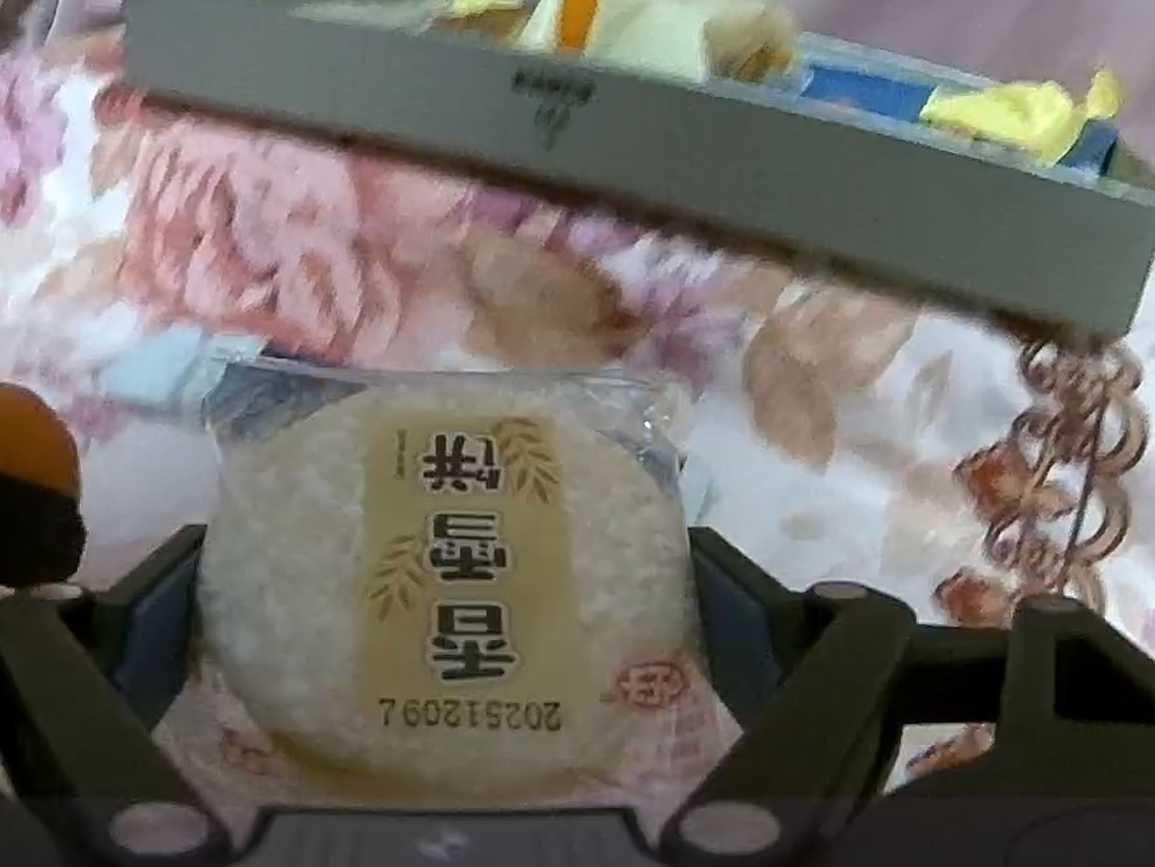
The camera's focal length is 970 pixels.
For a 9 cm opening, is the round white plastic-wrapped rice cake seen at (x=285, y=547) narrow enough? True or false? True.
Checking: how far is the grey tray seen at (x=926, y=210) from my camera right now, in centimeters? From the viewpoint of this photo, the grey tray seen at (x=926, y=210) is 21.3 cm away.
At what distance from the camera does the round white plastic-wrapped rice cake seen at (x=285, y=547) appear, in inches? Measured from the camera, the round white plastic-wrapped rice cake seen at (x=285, y=547) is 4.8 in away.
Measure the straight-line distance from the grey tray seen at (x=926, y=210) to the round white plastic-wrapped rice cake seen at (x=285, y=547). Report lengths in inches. From the grey tray seen at (x=926, y=210) to the round white plastic-wrapped rice cake seen at (x=285, y=547) it is 6.8 in.
